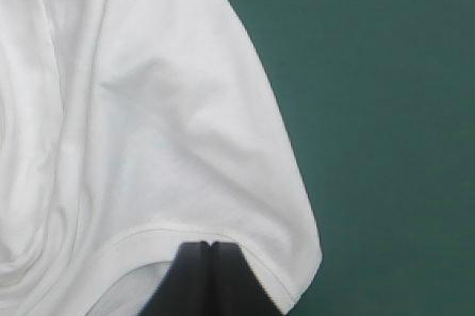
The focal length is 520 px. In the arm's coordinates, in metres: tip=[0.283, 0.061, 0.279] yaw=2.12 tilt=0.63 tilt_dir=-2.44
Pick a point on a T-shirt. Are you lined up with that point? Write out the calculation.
T-shirt: pixel (78, 123)
Spot straight below the gripper: (237, 279)
Gap right in the image ≈ -0.102 m
Gap up in the image ≈ 0.095 m
Image right, in the arm's axes = (cos(yaw), sin(yaw)) = (cos(2.12), sin(2.12)) = (-0.522, 0.853)
Image up, in the arm's axes = (-sin(yaw), cos(yaw)) = (-0.853, -0.522)
Move = gap right × image right + gap up × image up = -0.102 × (-0.522, 0.853) + 0.095 × (-0.853, -0.522) = (-0.028, -0.137) m
New position = tip + move = (0.283, 0.061) + (-0.028, -0.137) = (0.255, -0.076) m
Distance to move = √((-0.028)² + (-0.137)²) = 0.140 m
Lined up (within 0.02 m)? 0.140 ≥ 0.02, so no
